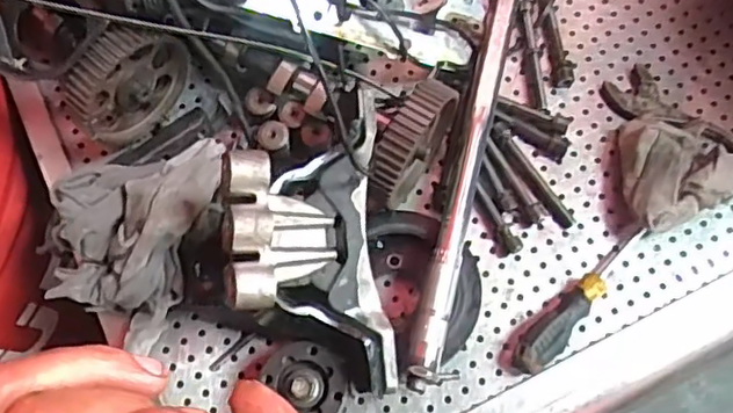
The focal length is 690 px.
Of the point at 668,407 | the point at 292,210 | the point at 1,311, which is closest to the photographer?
the point at 292,210

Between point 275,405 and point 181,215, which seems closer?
point 275,405

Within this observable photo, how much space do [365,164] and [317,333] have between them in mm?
142

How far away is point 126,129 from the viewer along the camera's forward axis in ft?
2.082

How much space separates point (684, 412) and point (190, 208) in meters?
0.989

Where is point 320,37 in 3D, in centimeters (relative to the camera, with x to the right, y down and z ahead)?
(-4.0, -14.8, 60.6)

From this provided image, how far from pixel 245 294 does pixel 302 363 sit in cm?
14.1

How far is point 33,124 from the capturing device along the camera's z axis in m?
0.636

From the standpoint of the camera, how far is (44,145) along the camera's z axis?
2.094ft

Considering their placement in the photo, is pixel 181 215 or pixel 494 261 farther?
pixel 494 261

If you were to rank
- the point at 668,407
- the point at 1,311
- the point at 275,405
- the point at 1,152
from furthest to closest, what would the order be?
1. the point at 668,407
2. the point at 1,311
3. the point at 1,152
4. the point at 275,405

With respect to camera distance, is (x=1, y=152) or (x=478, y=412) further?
(x=1, y=152)

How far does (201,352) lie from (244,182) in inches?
8.62

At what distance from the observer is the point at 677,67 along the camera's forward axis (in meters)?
0.684

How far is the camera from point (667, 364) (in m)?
0.614

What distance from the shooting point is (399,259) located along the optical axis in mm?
608

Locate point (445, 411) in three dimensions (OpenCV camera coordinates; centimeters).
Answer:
(6.7, 17.2, 58.1)

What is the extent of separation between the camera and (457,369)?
0.594 m

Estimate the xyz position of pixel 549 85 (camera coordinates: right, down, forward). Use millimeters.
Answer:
(178, -118, 675)

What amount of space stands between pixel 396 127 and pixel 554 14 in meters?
0.255

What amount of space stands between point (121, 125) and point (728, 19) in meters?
0.606

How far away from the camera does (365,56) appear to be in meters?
0.683

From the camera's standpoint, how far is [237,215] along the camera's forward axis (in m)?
0.441
